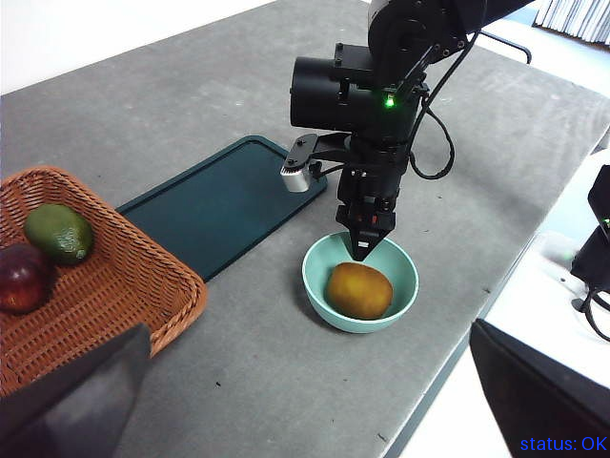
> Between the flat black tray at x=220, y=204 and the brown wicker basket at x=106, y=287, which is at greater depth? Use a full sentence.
Ranking the flat black tray at x=220, y=204 and the brown wicker basket at x=106, y=287 by depth, the farther comes out as the flat black tray.
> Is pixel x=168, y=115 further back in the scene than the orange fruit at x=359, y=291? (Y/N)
Y
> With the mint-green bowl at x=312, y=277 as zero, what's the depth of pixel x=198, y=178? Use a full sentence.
The additional distance from the camera to pixel x=198, y=178, beyond the mint-green bowl at x=312, y=277, is 13.3 centimeters.
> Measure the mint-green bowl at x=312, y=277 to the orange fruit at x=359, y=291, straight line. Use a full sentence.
Between the mint-green bowl at x=312, y=277 and the orange fruit at x=359, y=291, the distance is 5.7 centimeters.
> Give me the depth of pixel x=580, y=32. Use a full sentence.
By my estimate, pixel x=580, y=32 is 304.8 centimeters from the camera.
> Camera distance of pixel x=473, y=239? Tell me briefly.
Pixel x=473, y=239 lies at roughly 56.8 centimeters from the camera.
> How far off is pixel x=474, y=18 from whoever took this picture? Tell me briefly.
Pixel x=474, y=18 lies at roughly 31.7 centimeters from the camera.
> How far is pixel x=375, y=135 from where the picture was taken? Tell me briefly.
The scene depth at pixel x=375, y=135 is 38.0 centimeters.
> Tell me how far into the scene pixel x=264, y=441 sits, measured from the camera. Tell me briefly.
The picture puts pixel x=264, y=441 at a depth of 38.2 centimeters.
